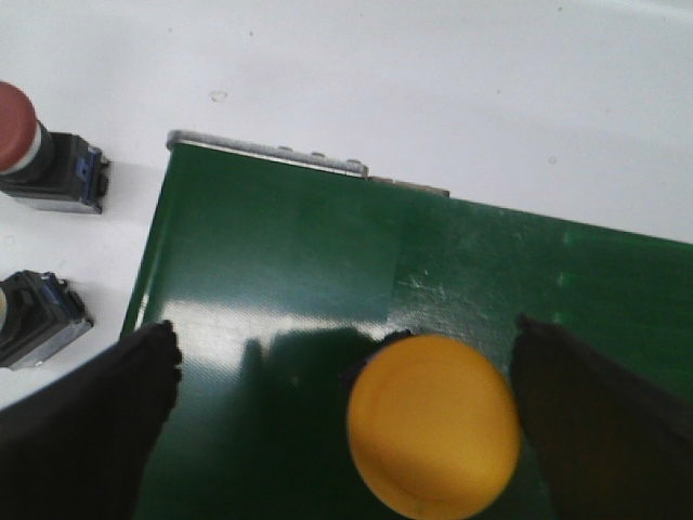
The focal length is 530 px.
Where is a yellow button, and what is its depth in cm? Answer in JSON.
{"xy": [434, 425], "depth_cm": 11.1}
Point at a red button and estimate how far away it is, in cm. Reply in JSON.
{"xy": [17, 116], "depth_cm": 20.1}
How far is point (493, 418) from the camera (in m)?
0.112
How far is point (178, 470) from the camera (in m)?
0.184
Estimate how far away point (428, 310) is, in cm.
19.7
